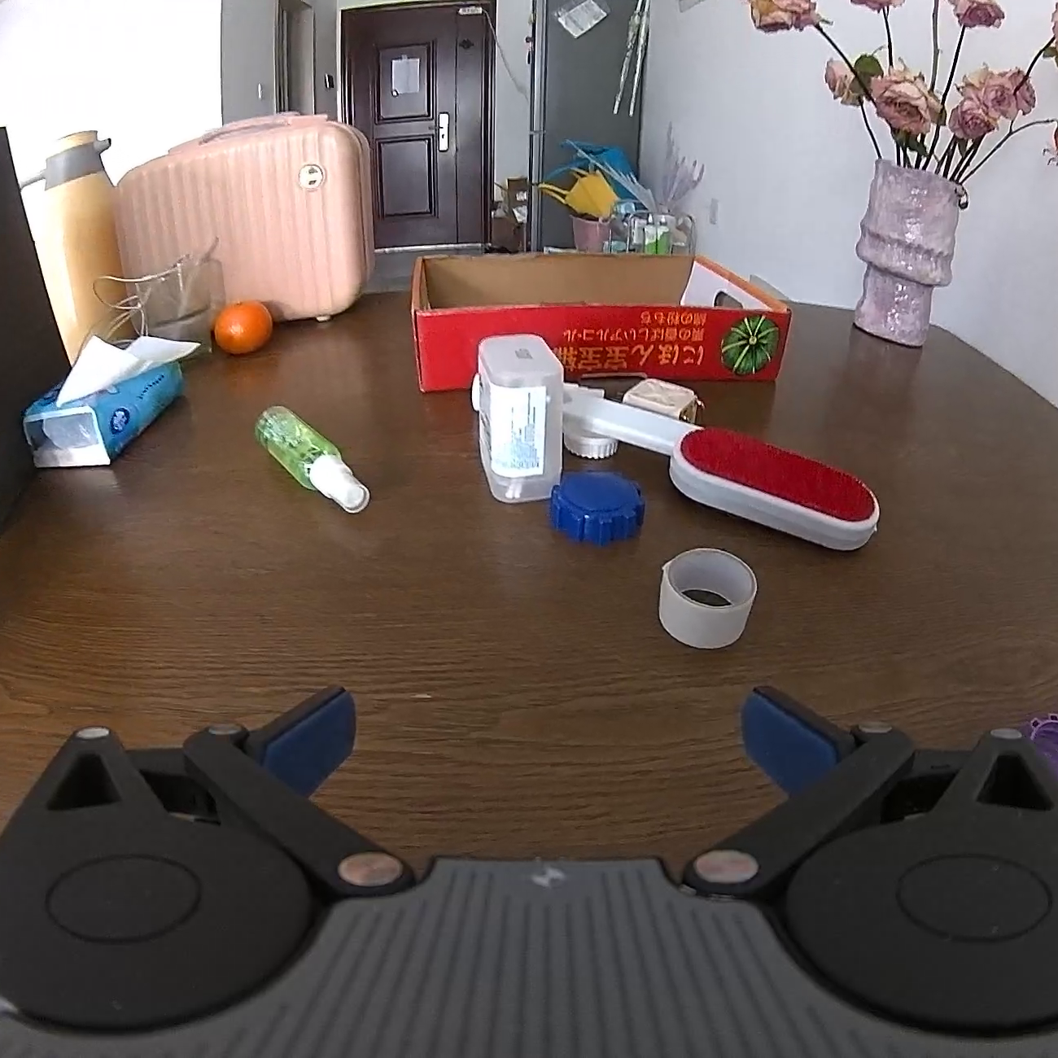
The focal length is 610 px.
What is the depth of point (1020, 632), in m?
0.28
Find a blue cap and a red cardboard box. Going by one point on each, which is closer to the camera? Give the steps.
Blue cap: pixel (592, 504), depth ~ 33.6 cm
Red cardboard box: pixel (660, 317), depth ~ 47.5 cm
Depths: 33.6 < 47.5
Closer to the camera: blue cap
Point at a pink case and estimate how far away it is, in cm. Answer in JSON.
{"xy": [280, 189], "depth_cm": 53.0}
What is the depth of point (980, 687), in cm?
25.1
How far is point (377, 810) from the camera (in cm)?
20.7
